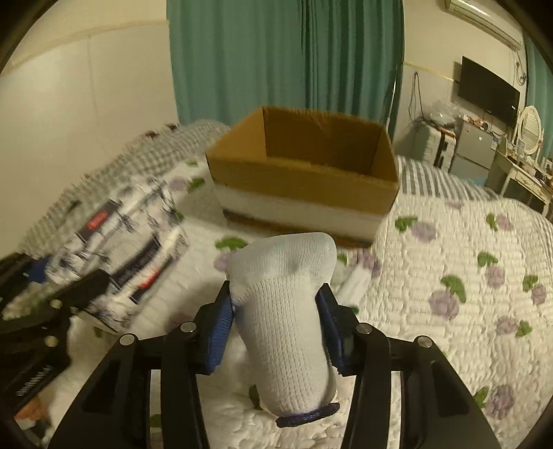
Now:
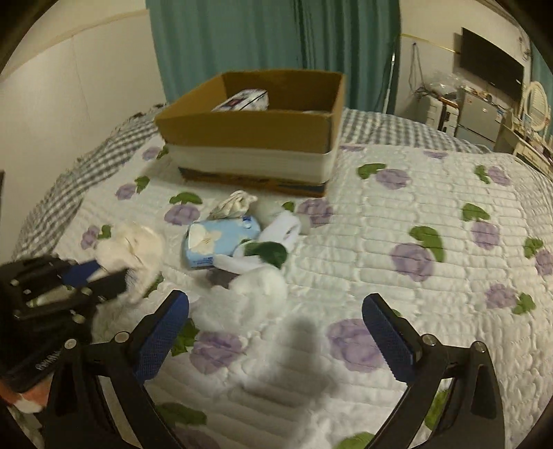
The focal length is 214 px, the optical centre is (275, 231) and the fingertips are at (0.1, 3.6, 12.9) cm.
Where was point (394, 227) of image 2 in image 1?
[430, 277]
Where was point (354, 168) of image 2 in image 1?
[392, 220]
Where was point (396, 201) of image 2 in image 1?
[430, 254]
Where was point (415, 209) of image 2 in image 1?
[444, 260]
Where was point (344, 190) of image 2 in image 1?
[387, 243]
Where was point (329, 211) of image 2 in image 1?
[378, 264]
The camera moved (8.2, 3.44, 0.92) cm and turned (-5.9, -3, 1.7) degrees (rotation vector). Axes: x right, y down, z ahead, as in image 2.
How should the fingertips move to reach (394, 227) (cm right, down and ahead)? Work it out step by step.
Same point in image 1: (430, 277)
Lens distortion: too large to triangulate
Depth ≈ 19.6 cm
Right of the camera ≈ 12.3 cm
Down from the camera ≈ -0.4 cm
From the fingertips = (right, down, depth) − fingertips = (12.3, -0.4, 19.6) − (0.1, 3.6, 12.9) = (12.2, -4.0, 6.7) cm
Between the fingers? no
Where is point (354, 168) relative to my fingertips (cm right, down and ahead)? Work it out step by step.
Same point in image 1: (392, 220)
Lens distortion: too large to triangulate
Depth ≈ 26.4 cm
Right of the camera ≈ 10.7 cm
Down from the camera ≈ -8.5 cm
From the fingertips = (right, down, depth) − fingertips = (10.7, -8.5, 26.4) − (0.1, 3.6, 12.9) = (10.6, -12.1, 13.5) cm
Between the fingers? no
